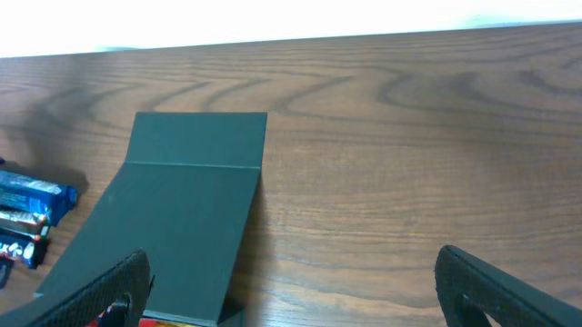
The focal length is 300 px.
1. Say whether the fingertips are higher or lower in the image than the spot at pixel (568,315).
higher
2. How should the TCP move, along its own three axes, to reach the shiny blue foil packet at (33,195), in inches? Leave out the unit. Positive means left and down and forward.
[13.0, 4.9, 9.8]
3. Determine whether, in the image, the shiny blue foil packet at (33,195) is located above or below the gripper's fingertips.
above
